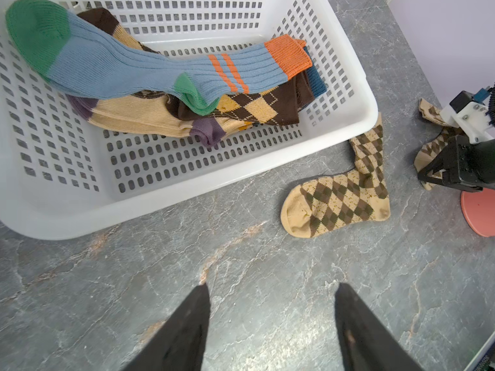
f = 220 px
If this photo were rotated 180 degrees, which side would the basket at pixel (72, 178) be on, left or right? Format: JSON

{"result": "right"}

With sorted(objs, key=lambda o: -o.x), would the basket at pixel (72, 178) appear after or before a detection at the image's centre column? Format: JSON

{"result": "after"}

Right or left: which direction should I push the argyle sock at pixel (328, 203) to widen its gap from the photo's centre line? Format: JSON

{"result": "right"}

